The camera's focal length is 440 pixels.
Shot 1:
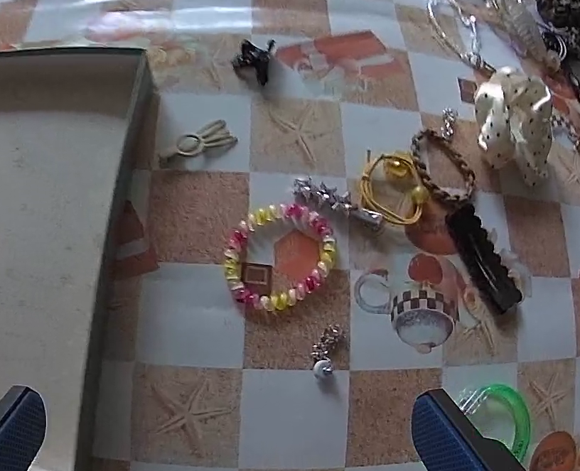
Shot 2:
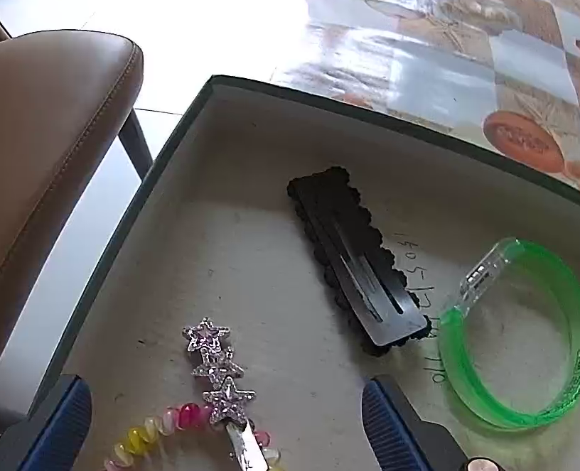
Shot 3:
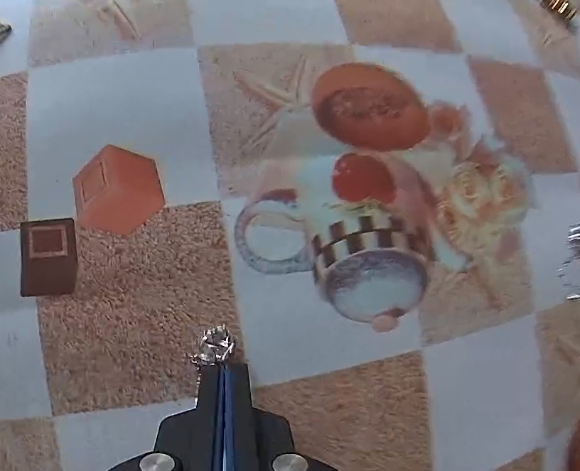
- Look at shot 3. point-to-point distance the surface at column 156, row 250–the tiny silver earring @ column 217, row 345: 4 centimeters
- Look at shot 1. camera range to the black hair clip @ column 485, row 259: 29 centimeters
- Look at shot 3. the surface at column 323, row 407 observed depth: 14 centimeters
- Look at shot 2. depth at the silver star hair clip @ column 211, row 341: 15 centimeters
